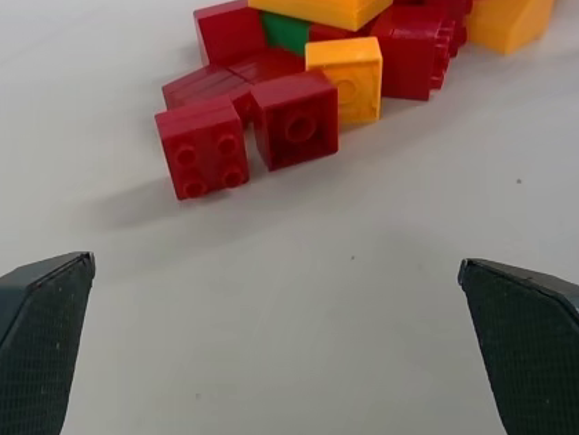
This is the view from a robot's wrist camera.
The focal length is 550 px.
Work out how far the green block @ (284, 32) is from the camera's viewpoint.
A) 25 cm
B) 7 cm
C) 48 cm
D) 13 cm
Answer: A
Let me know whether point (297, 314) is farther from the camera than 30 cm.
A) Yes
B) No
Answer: B
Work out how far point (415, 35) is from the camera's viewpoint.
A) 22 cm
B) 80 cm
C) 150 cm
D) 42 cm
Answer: A
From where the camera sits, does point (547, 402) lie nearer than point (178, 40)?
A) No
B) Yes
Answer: B
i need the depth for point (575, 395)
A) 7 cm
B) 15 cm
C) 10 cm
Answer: A
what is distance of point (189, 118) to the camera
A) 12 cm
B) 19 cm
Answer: B
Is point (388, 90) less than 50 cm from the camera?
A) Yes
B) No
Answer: A
